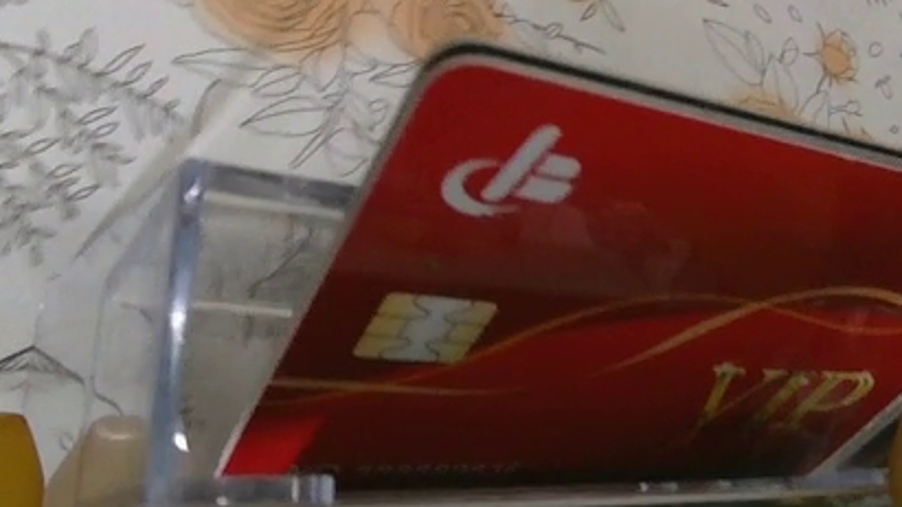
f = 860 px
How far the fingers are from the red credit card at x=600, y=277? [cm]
3.2 centimetres
